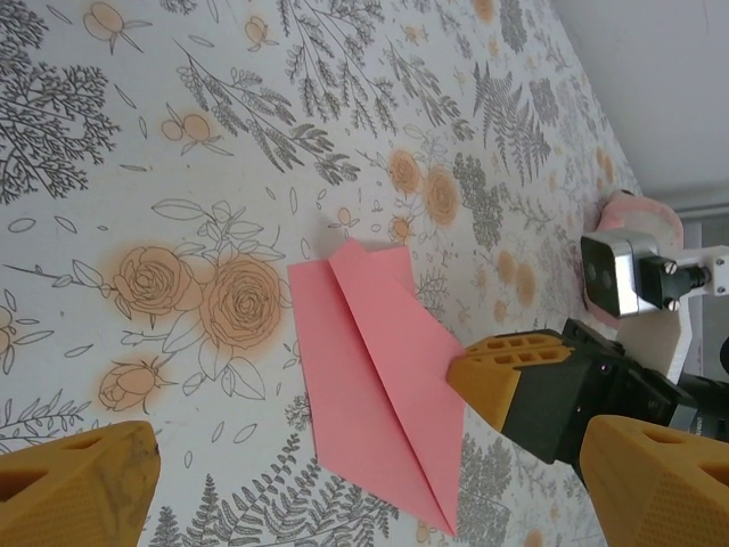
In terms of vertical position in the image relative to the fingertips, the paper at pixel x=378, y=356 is further up.
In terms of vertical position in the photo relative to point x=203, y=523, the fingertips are further up.
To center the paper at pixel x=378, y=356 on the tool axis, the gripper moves 0.7 cm to the right and 7.3 cm down.
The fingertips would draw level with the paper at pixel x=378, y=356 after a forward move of 13.2 cm.
